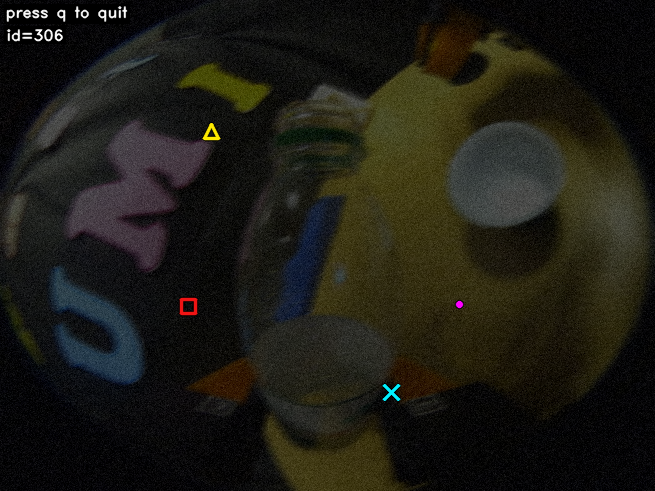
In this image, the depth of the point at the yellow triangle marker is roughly 43.9 cm.
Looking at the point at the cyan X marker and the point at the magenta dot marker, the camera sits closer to the point at the cyan X marker.
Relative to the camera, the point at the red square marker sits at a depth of 40.7 cm.
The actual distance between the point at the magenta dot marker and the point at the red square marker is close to 50.7 cm.
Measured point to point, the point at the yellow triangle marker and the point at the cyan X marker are 64.6 cm apart.
